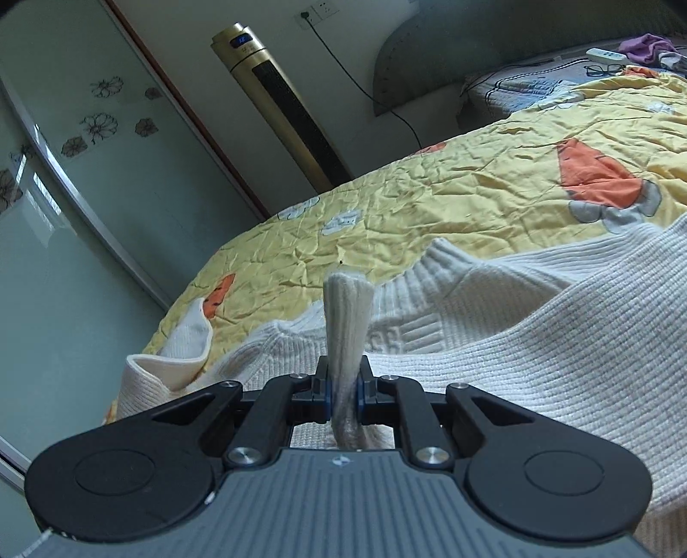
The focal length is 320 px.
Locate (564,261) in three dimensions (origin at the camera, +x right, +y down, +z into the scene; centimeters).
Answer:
(15.8, -1.8, 18.3)

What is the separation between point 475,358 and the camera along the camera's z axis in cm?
17.1

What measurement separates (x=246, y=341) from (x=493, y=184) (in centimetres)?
32.3

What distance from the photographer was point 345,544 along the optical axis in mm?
35

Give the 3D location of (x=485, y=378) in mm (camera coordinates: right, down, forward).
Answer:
(83, 51, 162)

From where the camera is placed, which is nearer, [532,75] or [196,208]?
[532,75]

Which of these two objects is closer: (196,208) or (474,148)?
(474,148)

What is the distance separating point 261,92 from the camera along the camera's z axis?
77.3cm

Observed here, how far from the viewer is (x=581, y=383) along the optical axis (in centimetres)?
12.3

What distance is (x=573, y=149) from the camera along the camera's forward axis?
287mm

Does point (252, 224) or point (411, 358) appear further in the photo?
point (252, 224)

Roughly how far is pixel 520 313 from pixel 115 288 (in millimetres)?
1009

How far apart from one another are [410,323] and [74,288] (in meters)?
0.916

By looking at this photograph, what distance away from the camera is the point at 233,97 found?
119.9cm

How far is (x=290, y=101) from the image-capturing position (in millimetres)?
801

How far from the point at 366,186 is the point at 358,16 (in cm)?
93.9

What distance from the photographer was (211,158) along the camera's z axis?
134.5 cm

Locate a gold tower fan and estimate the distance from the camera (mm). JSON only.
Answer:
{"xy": [284, 107], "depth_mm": 805}
